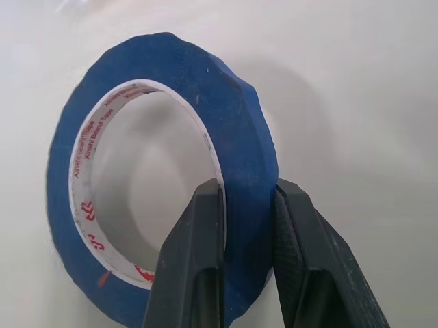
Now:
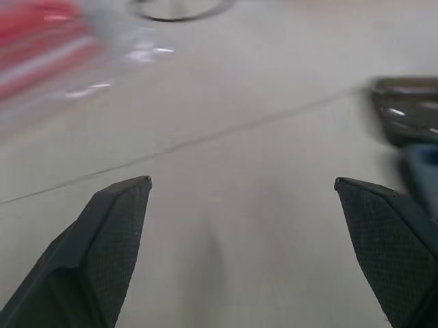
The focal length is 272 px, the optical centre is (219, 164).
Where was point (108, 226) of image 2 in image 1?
on the gripper
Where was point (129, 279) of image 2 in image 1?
on the gripper
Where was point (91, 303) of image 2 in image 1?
on the gripper
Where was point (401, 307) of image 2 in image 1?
on the gripper
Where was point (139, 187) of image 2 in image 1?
on the gripper
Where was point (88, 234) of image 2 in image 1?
on the gripper
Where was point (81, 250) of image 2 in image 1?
on the gripper
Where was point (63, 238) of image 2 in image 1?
on the gripper
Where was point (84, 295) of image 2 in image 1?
on the gripper
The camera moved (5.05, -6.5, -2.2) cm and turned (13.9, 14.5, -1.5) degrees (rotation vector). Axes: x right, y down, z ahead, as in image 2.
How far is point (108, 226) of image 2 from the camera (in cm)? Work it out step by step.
Same point in image 1: it moves with the camera, so can't triangulate
Depth ≈ 6.5 cm
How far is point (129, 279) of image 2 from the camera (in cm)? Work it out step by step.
Same point in image 1: it moves with the camera, so can't triangulate
Depth ≈ 8.0 cm
